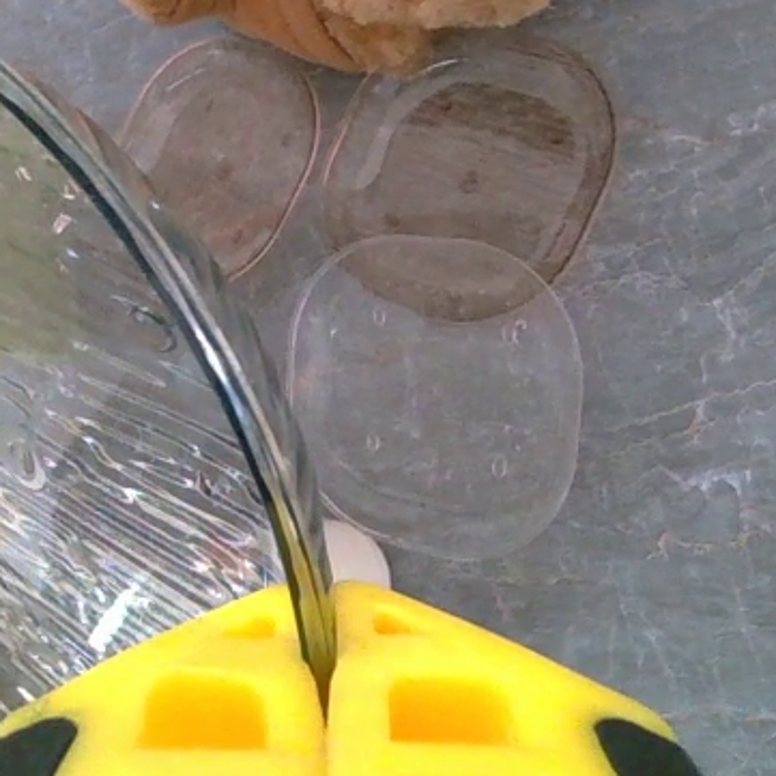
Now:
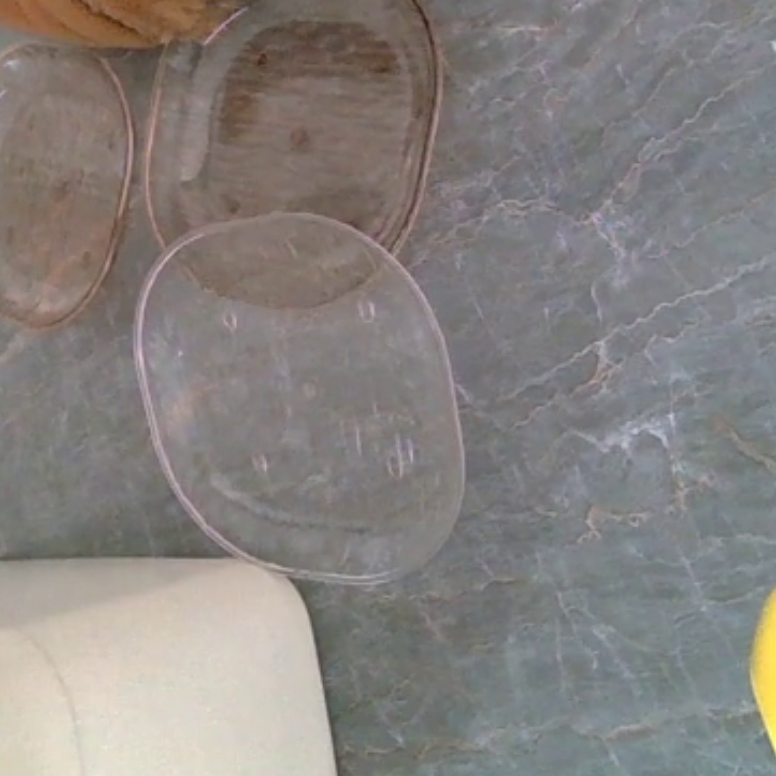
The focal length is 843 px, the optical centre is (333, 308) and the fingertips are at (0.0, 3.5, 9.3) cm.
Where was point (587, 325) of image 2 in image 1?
[692, 386]
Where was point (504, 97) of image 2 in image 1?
[658, 189]
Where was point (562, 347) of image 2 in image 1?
[666, 399]
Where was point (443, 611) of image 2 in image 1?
[515, 595]
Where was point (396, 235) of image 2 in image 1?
[542, 278]
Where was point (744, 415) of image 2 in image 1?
out of view
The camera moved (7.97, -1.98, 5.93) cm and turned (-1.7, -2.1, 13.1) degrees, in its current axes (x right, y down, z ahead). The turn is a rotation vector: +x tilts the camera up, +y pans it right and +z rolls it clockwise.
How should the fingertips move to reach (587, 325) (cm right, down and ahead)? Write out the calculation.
In image 1: (692, 386)
Lens distortion: small
With the camera's turn undone = (692, 386) rotated by (1.7, 2.1, -13.1) degrees = (734, 274)
Disparity in x = 734 − 587 = 147 px
Pixels from centre = 734 − 333 = 401 px
Depth = (focal length × move right − pixels from centre × move ahead) / disparity = (843 × 7.97 − 401 × 5.93) / 147 = (6718.71 − 2377.93) / 147 = 4340.78 / 147 = 29.5 cm
Right of the camera = (x − centre x) × depth / focal length = (587 − 333) × 29.5 / 843 = 8.9 cm
Down from the camera = (y − centre y) × depth / focal length = (325 − 308) × 29.5 / 843 = 0.6 cm
Offset = (right, down, depth) − fingertips = (8.9, 0.6, 29.5) − (0.0, 3.5, 9.3) = (8.9, -2.9, 20.2) cm
Between the fingers? no
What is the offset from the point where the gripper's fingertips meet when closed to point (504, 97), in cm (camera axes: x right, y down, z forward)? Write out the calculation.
In image 1: (658, 189)
Lens distortion: small
With the camera's turn undone = (658, 189) rotated by (1.7, 2.1, -13.1) degrees = (657, 86)
Disparity in x = 657 − 504 = 153 px
Pixels from centre = 657 − 333 = 324 px
Depth = (focal length × move right − pixels from centre × move ahead) / disparity = (843 × 7.97 − 324 × 5.93) / 153 = (6718.71 − 1921.32) / 153 = 4797.39 / 153 = 31.4 cm
Right of the camera = (x − centre x) × depth / focal length = (504 − 333) × 31.4 / 843 = 6.4 cm
Down from the camera = (y − centre y) × depth / focal length = (97 − 308) × 31.4 / 843 = -7.9 cm
Offset = (right, down, depth) − fingertips = (6.4, -7.9, 31.4) − (0.0, 3.5, 9.3) = (6.4, -11.4, 22.1) cm
Between the fingers? no
